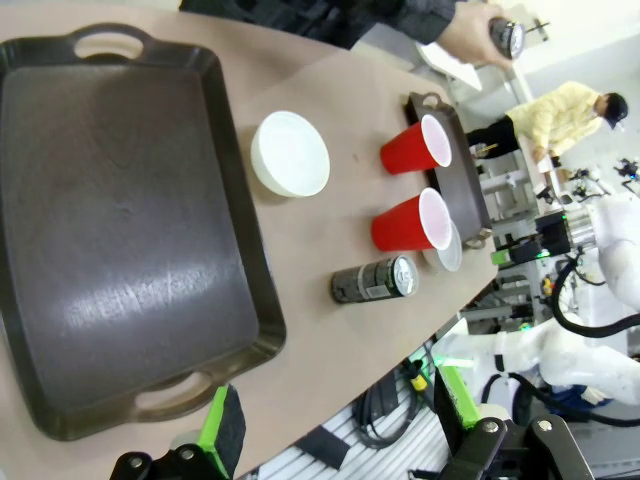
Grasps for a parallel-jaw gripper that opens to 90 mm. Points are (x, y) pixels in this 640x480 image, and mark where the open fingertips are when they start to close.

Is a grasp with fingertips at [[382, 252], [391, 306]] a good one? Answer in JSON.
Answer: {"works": true}

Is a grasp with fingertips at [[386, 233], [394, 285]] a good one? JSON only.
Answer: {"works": false, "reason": "finger_hits_object"}

